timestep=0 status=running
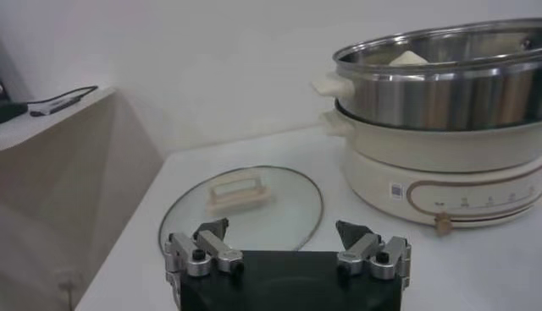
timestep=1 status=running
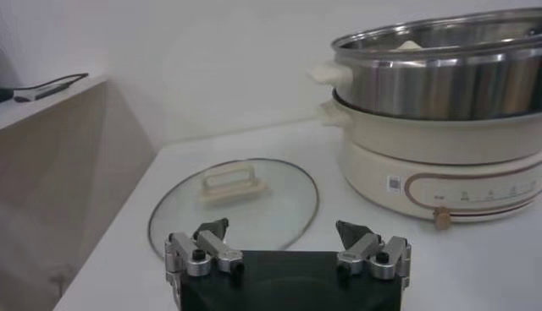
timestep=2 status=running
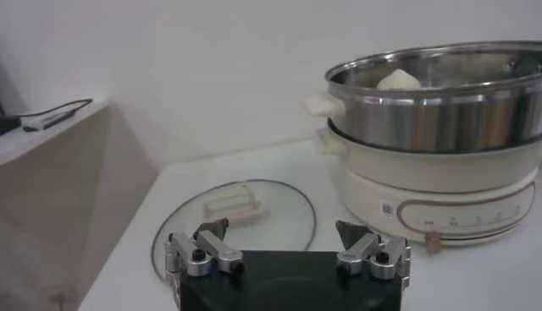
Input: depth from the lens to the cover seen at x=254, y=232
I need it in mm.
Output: 461 mm.
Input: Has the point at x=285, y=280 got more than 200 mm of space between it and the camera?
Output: No.
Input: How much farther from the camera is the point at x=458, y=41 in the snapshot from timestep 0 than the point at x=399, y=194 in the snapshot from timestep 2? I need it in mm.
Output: 109 mm.
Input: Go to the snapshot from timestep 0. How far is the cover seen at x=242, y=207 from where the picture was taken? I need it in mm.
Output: 488 mm.
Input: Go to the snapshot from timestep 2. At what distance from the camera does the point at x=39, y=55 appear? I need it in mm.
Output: 629 mm.
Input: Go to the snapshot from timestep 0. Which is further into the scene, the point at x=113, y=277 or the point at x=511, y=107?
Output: The point at x=113, y=277.
